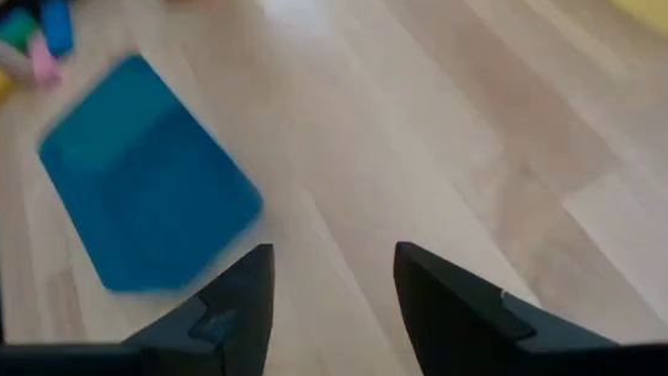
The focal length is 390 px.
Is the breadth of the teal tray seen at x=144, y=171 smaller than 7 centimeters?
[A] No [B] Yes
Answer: [A]
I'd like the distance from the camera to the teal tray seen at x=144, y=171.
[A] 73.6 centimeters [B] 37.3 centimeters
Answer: [B]
